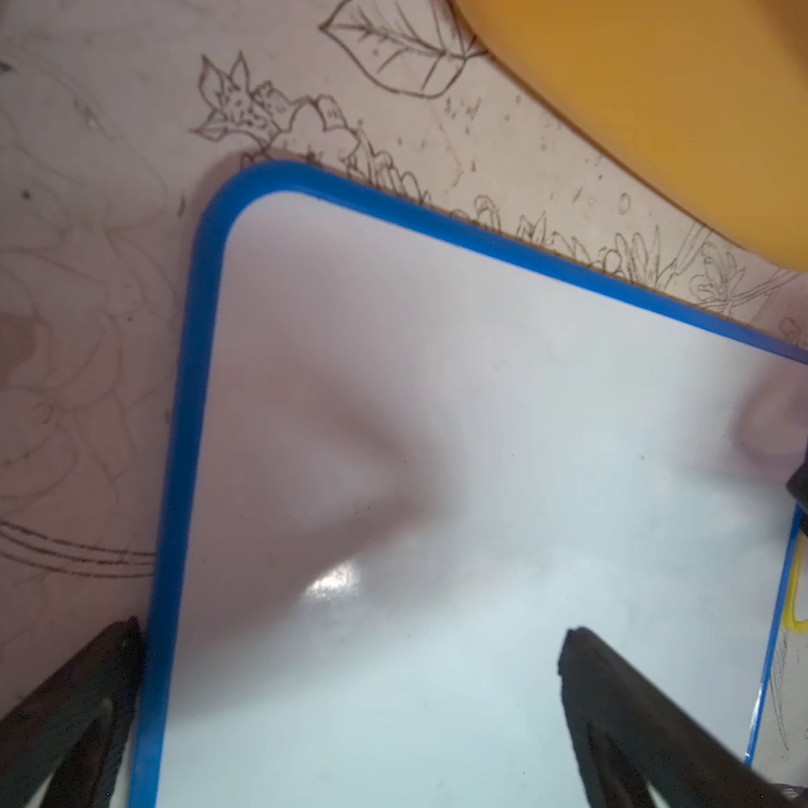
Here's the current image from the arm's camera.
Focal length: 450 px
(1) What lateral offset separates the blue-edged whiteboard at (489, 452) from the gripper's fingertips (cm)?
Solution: 4.1 right
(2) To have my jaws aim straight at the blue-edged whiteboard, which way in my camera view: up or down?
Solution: up
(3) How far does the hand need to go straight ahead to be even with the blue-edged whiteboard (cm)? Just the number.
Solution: 5.2
